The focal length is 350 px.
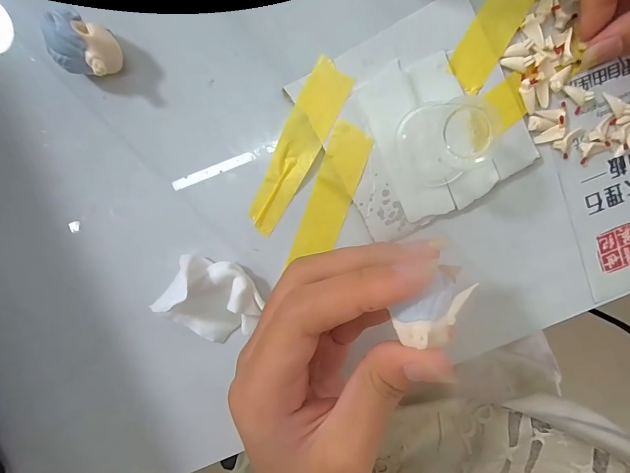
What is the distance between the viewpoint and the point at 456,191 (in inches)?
6.57

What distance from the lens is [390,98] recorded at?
158 millimetres

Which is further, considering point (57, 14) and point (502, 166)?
point (502, 166)

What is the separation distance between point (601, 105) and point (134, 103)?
223mm

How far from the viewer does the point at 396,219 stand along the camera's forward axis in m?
0.17

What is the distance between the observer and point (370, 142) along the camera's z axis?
0.16 m

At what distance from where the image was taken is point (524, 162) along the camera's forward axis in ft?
0.55

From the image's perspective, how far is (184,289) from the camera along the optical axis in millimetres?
149

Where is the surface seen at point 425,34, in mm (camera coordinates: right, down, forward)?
(50, -92, 159)

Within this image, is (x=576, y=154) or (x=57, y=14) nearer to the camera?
(x=57, y=14)

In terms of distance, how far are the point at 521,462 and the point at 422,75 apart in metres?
0.21

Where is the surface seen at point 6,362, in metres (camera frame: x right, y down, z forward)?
(-0.158, 0.065, 0.178)

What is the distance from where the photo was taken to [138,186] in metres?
0.16

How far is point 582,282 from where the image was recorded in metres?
0.18

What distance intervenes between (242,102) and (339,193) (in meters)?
0.06

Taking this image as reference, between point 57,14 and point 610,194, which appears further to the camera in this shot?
point 610,194

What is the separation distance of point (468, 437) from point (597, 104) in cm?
21.1

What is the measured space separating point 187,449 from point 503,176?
0.702 feet

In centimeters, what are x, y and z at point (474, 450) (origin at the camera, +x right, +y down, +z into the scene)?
(10.2, 13.7, 21.8)

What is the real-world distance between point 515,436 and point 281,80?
0.793 feet

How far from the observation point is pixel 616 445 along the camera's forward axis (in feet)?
0.71
